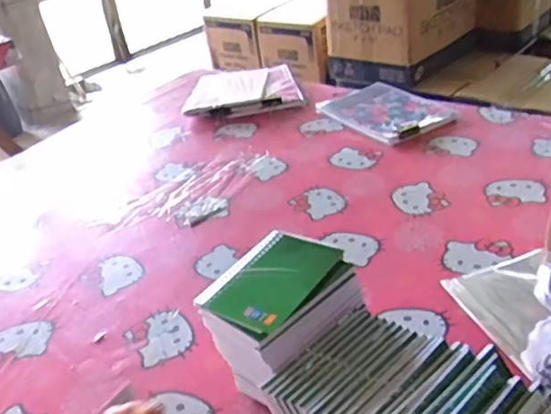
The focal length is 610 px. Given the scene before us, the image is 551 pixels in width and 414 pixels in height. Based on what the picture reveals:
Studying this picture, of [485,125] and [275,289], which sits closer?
[275,289]

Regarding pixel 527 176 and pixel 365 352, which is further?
pixel 527 176

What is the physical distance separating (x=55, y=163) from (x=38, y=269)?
36.1cm

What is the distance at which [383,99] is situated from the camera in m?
1.14

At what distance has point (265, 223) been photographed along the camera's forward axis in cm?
85.8

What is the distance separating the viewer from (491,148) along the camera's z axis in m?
0.96

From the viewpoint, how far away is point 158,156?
1074mm

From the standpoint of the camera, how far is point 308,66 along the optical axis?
2359 mm

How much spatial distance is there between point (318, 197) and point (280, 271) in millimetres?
329

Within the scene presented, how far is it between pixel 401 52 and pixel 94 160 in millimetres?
1204

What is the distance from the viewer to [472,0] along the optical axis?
2.18 metres

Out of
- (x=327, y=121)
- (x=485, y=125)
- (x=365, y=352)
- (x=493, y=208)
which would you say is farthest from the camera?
(x=327, y=121)

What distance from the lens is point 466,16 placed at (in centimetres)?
221.5

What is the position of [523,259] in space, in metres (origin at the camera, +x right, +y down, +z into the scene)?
(0.281, 0.060, 0.691)

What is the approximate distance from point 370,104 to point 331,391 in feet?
2.38

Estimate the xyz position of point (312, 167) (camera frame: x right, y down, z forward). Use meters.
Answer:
(0.060, -0.064, 0.985)

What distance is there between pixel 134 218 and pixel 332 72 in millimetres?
1454

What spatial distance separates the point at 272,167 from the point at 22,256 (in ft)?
1.32

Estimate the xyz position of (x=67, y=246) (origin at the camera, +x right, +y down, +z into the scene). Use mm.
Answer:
(-297, 57, 866)

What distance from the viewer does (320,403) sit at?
49.6cm

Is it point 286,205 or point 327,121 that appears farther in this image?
point 327,121

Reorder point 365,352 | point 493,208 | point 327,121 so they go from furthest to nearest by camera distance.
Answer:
point 327,121 > point 493,208 > point 365,352

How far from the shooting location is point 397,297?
706mm
